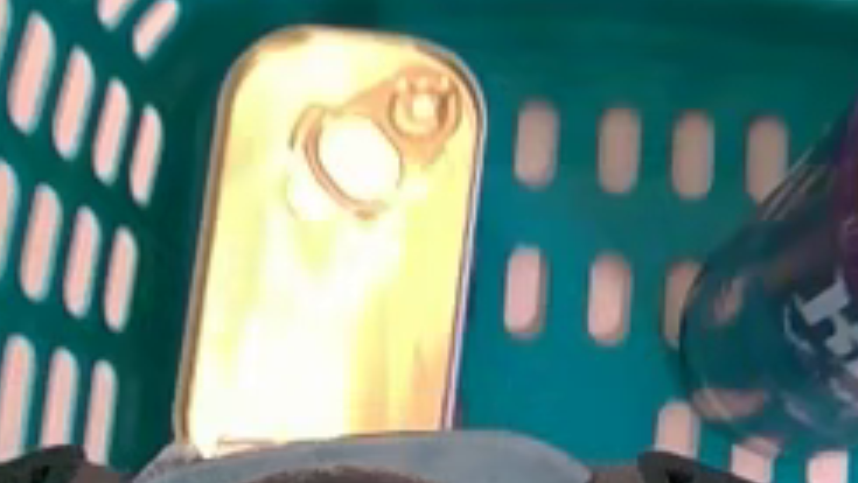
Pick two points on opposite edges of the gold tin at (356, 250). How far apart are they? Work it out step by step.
Real span ≈ 5.5 cm
Endpoints: (204, 233), (468, 263)
Span in the image = √((468 - 204)² + (263 - 233)²) = 266 px
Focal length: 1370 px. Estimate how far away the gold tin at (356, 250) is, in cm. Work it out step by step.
Distance from the camera = focal length · real span / span in the image = 1370 · 5.5 / 266 = 28.3 cm
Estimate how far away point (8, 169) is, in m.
0.26
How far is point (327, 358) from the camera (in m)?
0.28
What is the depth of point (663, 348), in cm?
33.0
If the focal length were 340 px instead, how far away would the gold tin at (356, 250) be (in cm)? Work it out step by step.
Distance from the camera = focal length · real span / span in the image = 340 · 5.5 / 266 = 7.0 cm
